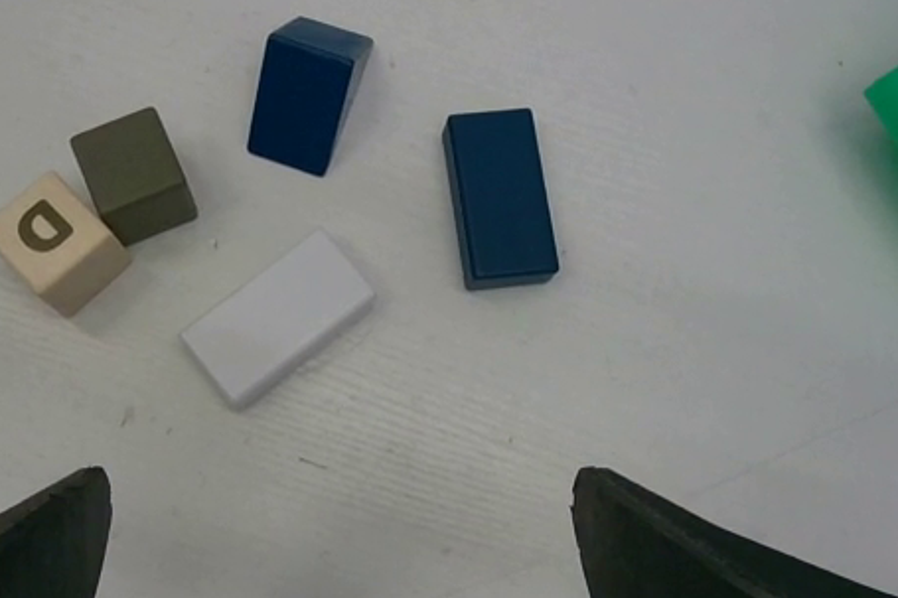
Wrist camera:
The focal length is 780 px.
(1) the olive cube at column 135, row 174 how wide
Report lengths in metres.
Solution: 0.028
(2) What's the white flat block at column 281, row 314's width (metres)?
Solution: 0.030
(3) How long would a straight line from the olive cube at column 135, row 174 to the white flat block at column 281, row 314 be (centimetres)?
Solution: 6.2
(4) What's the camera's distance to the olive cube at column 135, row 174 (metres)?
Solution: 0.238
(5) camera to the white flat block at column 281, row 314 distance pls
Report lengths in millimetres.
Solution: 251
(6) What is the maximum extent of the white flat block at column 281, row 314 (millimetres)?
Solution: 59
